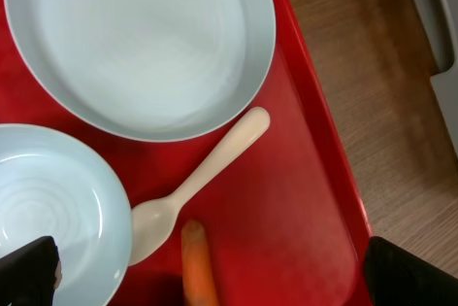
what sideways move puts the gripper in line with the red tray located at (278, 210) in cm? right by 5.6 centimetres
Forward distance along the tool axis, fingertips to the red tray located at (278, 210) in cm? roughly 14.4 centimetres
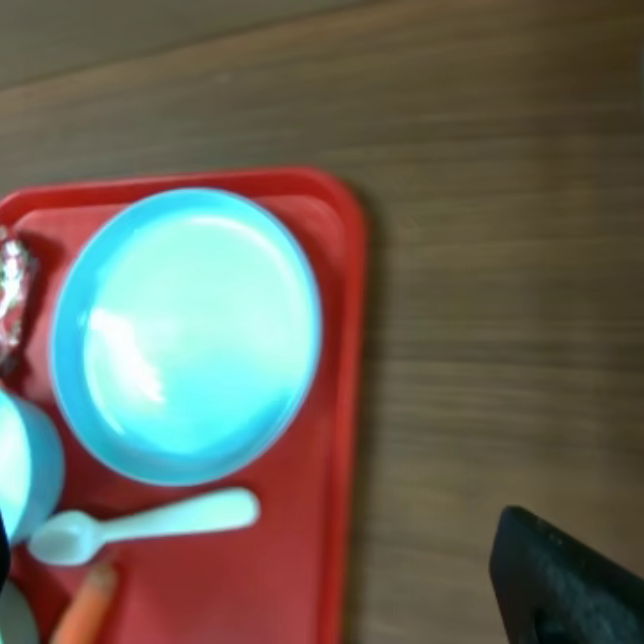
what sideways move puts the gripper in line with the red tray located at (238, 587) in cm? left by 0.3 centimetres
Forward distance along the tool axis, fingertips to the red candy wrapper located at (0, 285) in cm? roughly 32.5 centimetres
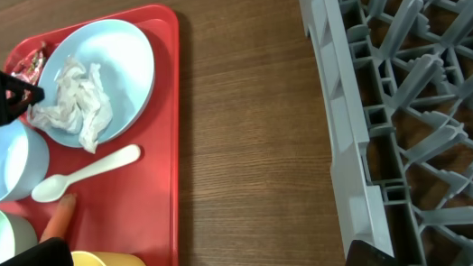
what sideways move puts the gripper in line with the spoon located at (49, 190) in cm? left by 20.2 centimetres
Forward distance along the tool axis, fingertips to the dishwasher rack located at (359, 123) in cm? roughly 11.5 centimetres
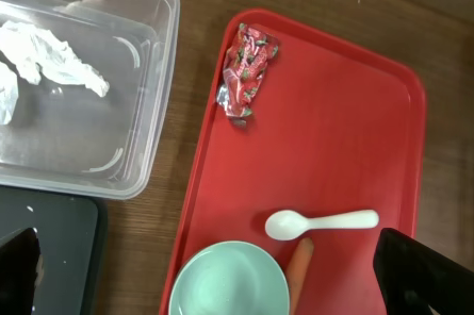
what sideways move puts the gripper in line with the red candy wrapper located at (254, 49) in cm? right by 5.1 centimetres
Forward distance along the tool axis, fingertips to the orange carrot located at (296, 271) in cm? roughly 19.3 centimetres
